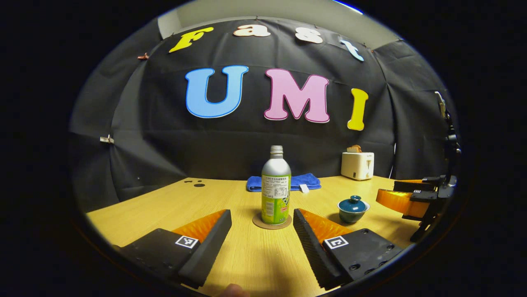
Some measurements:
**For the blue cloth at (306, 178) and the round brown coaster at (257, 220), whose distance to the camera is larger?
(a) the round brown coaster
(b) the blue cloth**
b

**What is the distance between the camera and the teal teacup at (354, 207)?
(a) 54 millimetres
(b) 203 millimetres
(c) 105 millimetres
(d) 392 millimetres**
b

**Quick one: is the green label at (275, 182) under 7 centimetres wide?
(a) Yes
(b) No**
a

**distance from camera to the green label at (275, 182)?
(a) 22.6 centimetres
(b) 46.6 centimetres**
a

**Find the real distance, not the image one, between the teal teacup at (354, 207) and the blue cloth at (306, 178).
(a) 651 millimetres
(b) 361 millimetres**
b

